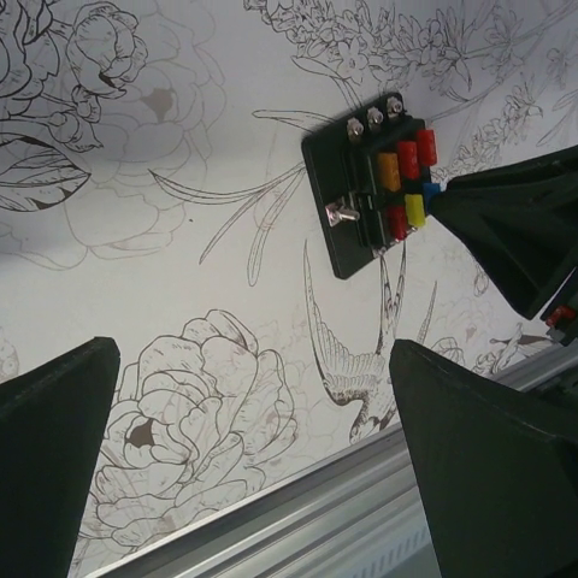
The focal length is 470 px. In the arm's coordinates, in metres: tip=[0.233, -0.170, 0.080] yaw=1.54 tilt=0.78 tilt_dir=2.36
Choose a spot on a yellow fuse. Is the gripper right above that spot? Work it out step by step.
Yellow fuse: at (414, 201)
Spot straight below the gripper: (147, 283)
Error right in the picture ≈ 0.140 m
Error up in the picture ≈ 0.028 m
Picture right, in the arm's axes = (cos(yaw), sin(yaw)) = (cos(1.54), sin(1.54)) = (0.031, 1.000)
Picture up, in the arm's axes = (-sin(yaw), cos(yaw)) = (-1.000, 0.031)
Move = error right · picture right + error up · picture up = 0.140 · (0.031, 1.000) + 0.028 · (-1.000, 0.031) = (-0.024, 0.141) m
New position = tip + move = (0.233, -0.170) + (-0.024, 0.141) = (0.209, -0.029) m
Distance to move = √((-0.024)² + 0.141²) = 0.143 m
Lined up (within 0.02 m)? 0.143 ≥ 0.02, so no
